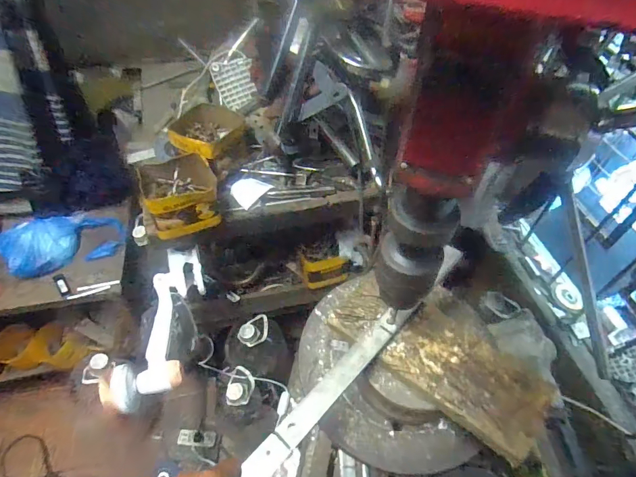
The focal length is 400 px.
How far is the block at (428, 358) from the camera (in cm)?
43.6
